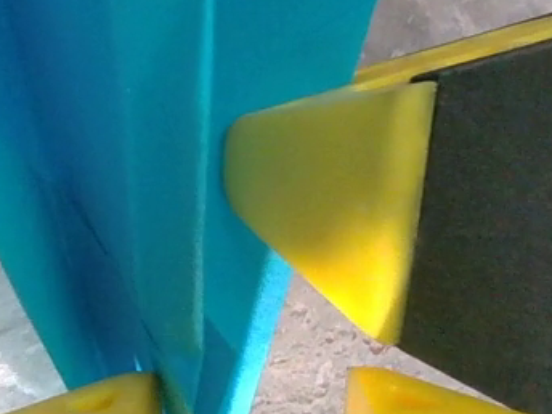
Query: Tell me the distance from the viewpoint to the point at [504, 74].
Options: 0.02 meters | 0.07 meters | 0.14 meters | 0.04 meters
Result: 0.07 meters
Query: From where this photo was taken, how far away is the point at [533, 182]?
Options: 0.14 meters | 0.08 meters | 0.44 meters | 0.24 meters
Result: 0.08 meters
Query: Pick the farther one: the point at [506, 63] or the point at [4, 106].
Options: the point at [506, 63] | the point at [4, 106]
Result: the point at [4, 106]
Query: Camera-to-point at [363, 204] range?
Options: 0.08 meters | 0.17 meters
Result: 0.08 meters
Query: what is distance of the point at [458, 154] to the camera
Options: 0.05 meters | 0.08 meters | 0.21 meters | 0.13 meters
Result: 0.08 meters
